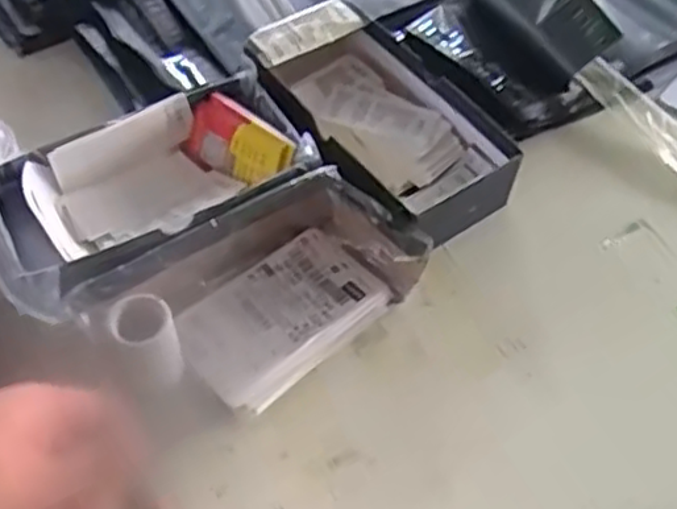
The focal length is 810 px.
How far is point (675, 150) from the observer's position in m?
0.67

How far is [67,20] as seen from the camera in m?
0.75

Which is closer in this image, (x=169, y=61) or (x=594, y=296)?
(x=594, y=296)

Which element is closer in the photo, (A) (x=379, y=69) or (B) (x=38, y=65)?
(A) (x=379, y=69)

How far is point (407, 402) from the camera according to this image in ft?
1.78

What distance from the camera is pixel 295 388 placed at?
540 mm

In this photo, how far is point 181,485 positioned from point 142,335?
9.5 cm

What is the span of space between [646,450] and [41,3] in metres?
0.63

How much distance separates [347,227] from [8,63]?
0.38 meters

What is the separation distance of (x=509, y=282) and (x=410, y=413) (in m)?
0.13

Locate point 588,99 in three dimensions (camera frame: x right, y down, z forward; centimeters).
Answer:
(21.3, -13.2, 70.3)

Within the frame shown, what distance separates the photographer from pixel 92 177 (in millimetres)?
621

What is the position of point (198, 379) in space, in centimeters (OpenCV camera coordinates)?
(-9.2, 8.2, 53.2)

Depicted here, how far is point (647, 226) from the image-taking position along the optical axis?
2.060 ft

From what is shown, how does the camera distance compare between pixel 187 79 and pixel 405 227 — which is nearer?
pixel 405 227

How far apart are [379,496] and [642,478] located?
6.49 inches

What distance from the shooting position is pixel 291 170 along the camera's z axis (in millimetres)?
577

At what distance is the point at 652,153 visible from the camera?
665 millimetres

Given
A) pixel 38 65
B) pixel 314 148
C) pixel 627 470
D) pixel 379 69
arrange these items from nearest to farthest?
pixel 627 470
pixel 314 148
pixel 379 69
pixel 38 65

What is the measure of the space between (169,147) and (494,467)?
1.121 ft

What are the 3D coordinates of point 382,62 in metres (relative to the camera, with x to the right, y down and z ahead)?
(0.036, -0.156, 0.666)

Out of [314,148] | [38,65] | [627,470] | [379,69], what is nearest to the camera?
[627,470]

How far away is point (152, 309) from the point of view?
0.51 meters
